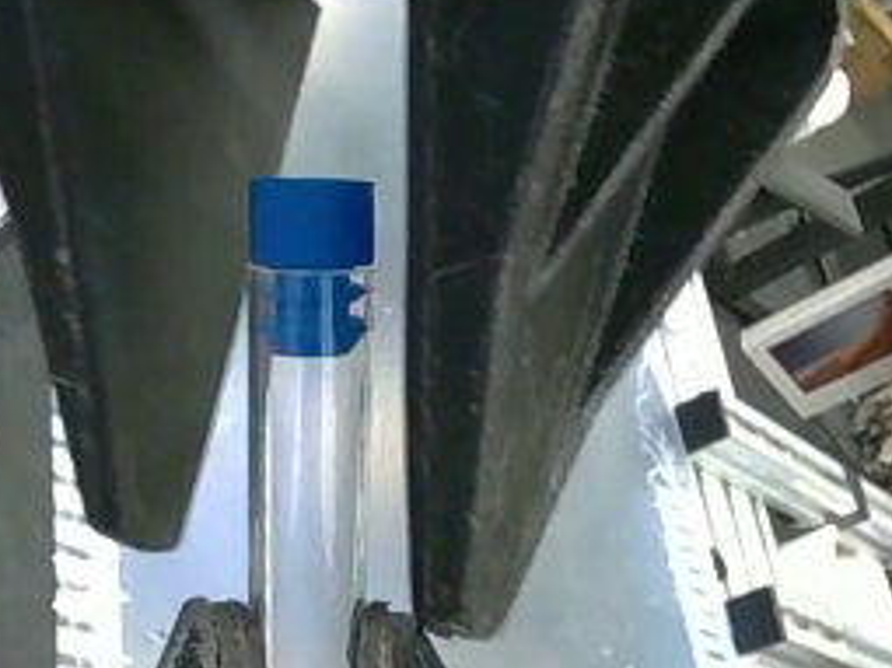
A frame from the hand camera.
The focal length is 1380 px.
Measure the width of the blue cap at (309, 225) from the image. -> About 0.012 meters
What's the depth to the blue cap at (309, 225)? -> About 0.131 meters
